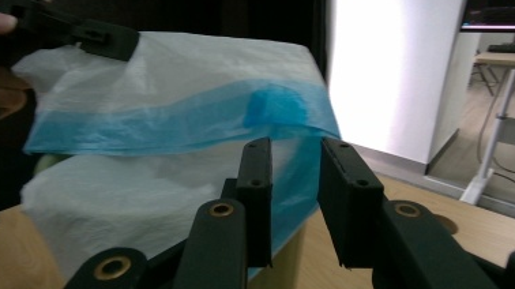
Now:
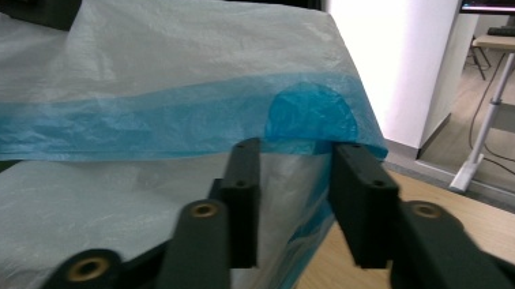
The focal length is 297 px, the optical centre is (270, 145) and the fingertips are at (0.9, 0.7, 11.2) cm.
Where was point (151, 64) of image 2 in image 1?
[178, 79]
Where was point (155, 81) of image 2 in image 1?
[181, 92]
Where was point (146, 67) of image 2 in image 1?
[174, 82]
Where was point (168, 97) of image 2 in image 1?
[191, 104]
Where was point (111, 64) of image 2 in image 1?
[154, 82]
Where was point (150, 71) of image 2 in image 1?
[177, 85]
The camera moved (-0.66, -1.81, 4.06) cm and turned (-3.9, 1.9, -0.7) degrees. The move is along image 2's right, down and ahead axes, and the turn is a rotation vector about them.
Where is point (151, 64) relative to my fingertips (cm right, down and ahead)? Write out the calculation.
Match in image 1: (178, 79)
Lens distortion: small
Corrected for the turn = (178, 79) rotated by (3.9, -1.9, 0.7) degrees = (166, 55)
Disparity in x = 166 - 151 = 15 px
Pixels from centre = 166 - 270 = -104 px
Depth = (focal length * move right - pixels from centre * move ahead) / disparity = (297 * (-0.66) - (-104) * 4.06) / 15 = (-196.02 - (-422.24)) / 15 = 226.22 / 15 = 15.1 cm
Right of the camera = (x - centre x) * depth / focal length = (151 - 270) * 15.1 / 297 = -6.1 cm
Down from the camera = (y - centre y) * depth / focal length = (64 - 145) * 15.1 / 297 = -4.1 cm
From the fingertips = (right, down, depth) - fingertips = (-6.1, -4.1, 15.1) - (0.9, 0.7, 11.2) = (-7.0, -4.8, 3.9) cm
Would the fingertips close on that exact spot? no
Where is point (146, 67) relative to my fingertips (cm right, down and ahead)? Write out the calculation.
Match in image 1: (174, 82)
Lens distortion: small
Corrected for the turn = (174, 82) rotated by (3.9, -1.9, 0.7) degrees = (162, 58)
Disparity in x = 162 - 146 = 16 px
Pixels from centre = 162 - 270 = -108 px
Depth = (focal length * move right - pixels from centre * move ahead) / disparity = (297 * (-0.66) - (-108) * 4.06) / 16 = (-196.02 - (-438.48)) / 16 = 242.46 / 16 = 15.2 cm
Right of the camera = (x - centre x) * depth / focal length = (146 - 270) * 15.2 / 297 = -6.3 cm
Down from the camera = (y - centre y) * depth / focal length = (67 - 145) * 15.2 / 297 = -4.0 cm
From the fingertips = (right, down, depth) - fingertips = (-6.3, -4.0, 15.2) - (0.9, 0.7, 11.2) = (-7.2, -4.7, 4.0) cm
Would the fingertips close on that exact spot? no
